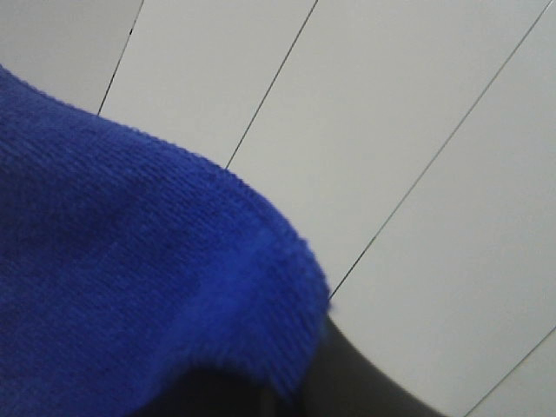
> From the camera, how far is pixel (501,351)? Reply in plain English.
From the lens, pixel (501,351) is about 32.0 inches away.
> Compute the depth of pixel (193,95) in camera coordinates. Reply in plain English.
Relative to the camera, pixel (193,95) sits at a depth of 38.6 inches.
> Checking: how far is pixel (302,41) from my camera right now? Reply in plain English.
The estimated depth of pixel (302,41) from the camera is 33.5 inches.
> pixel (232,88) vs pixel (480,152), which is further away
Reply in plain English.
Between pixel (232,88) and pixel (480,152), the object deeper in the scene is pixel (232,88).
